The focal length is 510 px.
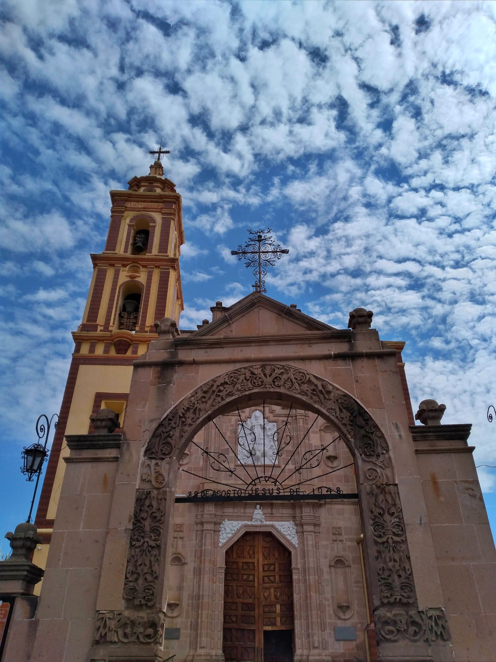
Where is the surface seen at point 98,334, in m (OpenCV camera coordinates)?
(-5.49, 0.14, 18.59)

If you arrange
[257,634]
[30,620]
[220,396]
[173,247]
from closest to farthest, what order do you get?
[30,620] < [220,396] < [257,634] < [173,247]

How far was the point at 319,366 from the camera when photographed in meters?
8.89

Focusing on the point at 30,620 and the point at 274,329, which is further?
the point at 274,329

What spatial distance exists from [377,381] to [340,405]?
786mm

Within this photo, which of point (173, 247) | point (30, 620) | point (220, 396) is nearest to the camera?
point (30, 620)

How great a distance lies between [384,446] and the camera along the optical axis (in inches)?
314

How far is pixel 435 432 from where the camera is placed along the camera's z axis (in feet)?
26.3

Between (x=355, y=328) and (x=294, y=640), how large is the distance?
30.4 feet

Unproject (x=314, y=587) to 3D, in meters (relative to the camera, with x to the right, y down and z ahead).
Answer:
(1.85, 7.14, 14.06)

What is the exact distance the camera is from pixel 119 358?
59.4 ft

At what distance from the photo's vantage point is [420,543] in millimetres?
7180

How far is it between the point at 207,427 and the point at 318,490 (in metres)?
4.09

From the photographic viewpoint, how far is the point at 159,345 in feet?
31.0

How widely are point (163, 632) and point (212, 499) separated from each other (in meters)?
2.49

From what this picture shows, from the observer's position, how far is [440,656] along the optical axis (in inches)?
253

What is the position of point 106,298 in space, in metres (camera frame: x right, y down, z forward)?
(-5.59, -1.27, 19.95)

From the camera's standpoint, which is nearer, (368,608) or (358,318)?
(358,318)

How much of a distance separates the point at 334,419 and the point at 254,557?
8452 mm

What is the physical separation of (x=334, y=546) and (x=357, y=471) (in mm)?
8290

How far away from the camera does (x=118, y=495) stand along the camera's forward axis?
26.0 ft

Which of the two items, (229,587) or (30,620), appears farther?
(229,587)

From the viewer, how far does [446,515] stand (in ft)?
24.4
